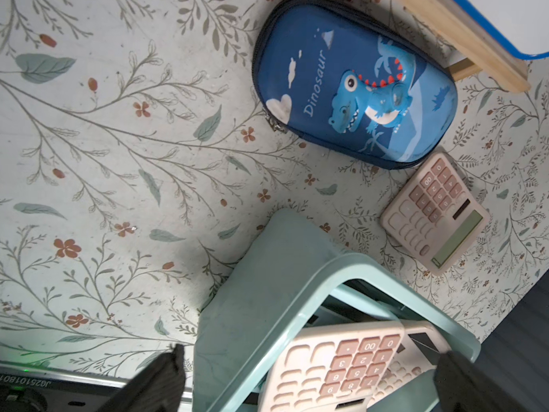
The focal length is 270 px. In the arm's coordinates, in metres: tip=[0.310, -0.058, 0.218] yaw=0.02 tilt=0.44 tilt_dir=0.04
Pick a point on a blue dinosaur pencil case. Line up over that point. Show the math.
Blue dinosaur pencil case: at (355, 93)
Spot straight below the gripper: (216, 177)
Gap right in the picture ~ 0.123 m
Gap up in the picture ~ 0.070 m
Picture right, in the arm's axes = (cos(yaw), sin(yaw)) = (cos(0.02), sin(0.02)) = (1.000, 0.020)
Picture up, in the arm's axes = (-sin(yaw), cos(yaw)) = (-0.020, 1.000)
Move = gap right * picture right + gap up * picture up = 0.123 * (1.000, 0.020) + 0.070 * (-0.020, 1.000) = (0.122, 0.072) m
Goal = tip + move = (0.310, -0.058) + (0.122, 0.072) = (0.432, 0.014) m
Distance to move = sqrt(0.122**2 + 0.072**2) = 0.142 m
Lined up to begin with (within 0.02 m)? 0.142 >= 0.02, so no
